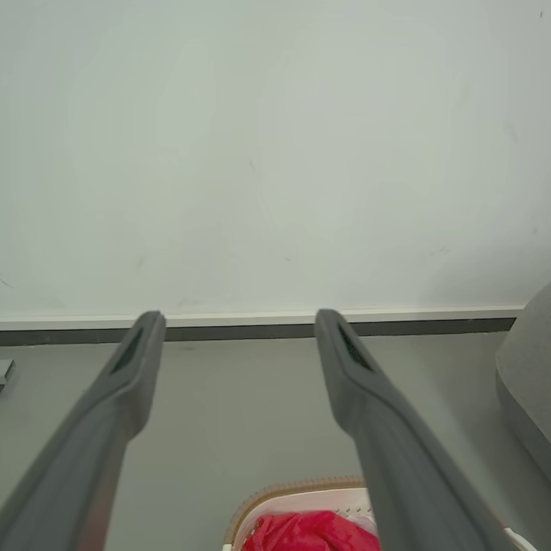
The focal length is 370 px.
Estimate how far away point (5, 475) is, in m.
0.565
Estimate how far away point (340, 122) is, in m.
0.583
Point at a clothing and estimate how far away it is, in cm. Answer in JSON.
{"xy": [311, 532], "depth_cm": 41.0}
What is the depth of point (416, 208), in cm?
67.0
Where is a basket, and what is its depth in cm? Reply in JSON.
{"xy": [300, 490], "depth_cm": 40.6}
